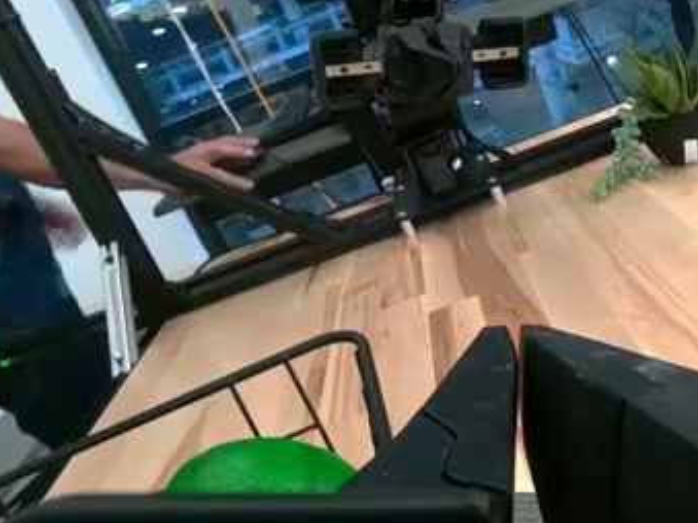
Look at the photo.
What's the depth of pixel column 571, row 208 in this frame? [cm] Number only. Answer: 61.2
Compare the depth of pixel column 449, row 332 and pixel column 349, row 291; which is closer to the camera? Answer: pixel column 449, row 332
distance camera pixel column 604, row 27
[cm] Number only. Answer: 335.7
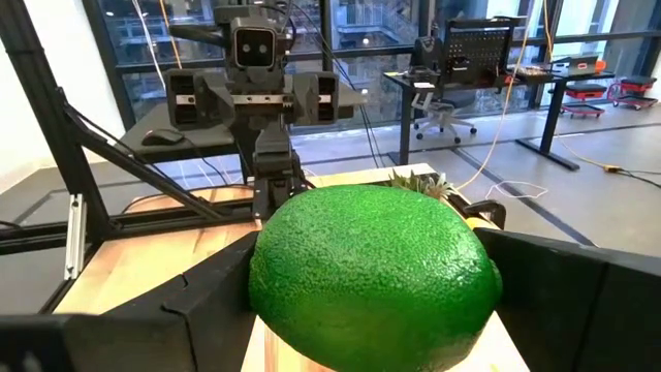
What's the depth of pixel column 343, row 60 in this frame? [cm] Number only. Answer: 347.0
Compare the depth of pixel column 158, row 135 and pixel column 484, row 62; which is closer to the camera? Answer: pixel column 158, row 135
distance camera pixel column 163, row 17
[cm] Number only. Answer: 307.2
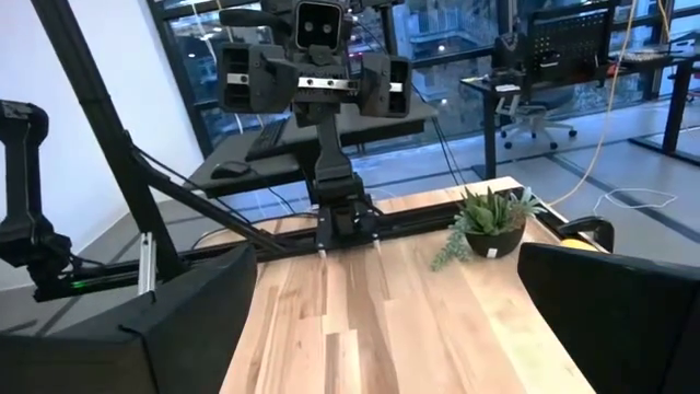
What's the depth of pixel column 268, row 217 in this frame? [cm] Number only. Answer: 88.3
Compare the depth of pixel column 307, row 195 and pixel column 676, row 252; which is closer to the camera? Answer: pixel column 307, row 195
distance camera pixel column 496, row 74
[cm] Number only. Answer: 246.8
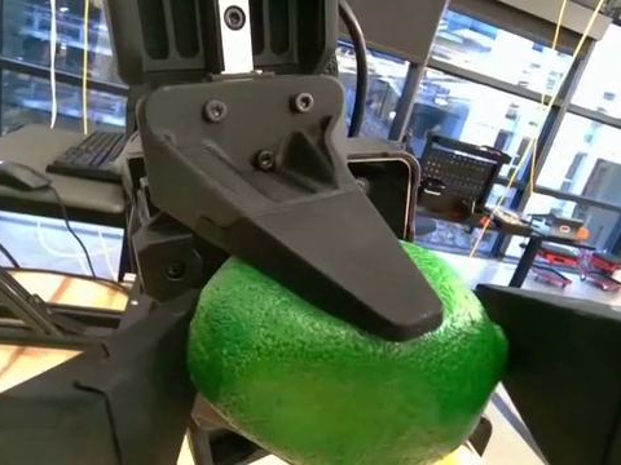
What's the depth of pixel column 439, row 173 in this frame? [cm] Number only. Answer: 226.1
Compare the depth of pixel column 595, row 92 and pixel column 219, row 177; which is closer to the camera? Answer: pixel column 219, row 177
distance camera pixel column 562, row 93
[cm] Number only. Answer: 379.6
